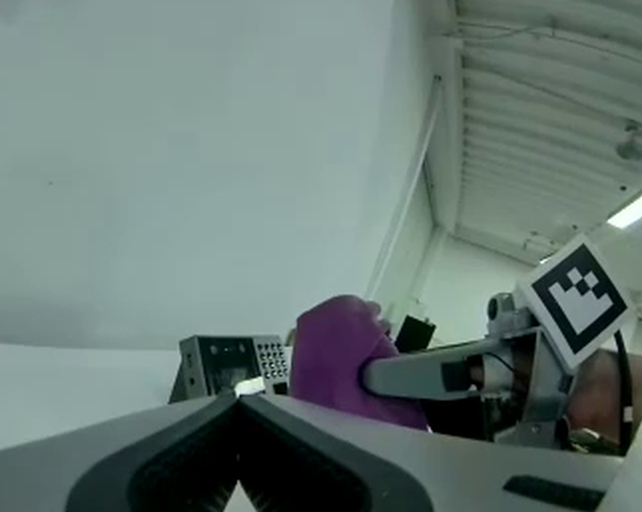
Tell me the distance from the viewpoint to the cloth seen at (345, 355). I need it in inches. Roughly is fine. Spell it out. ten inches
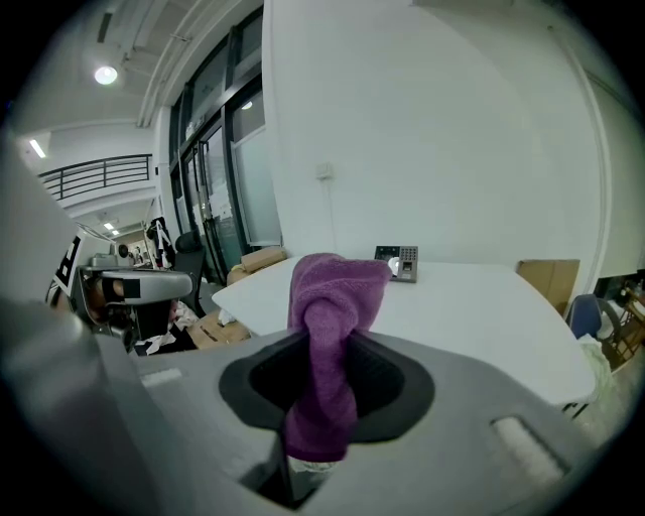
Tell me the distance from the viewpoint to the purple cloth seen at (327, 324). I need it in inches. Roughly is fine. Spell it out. four inches
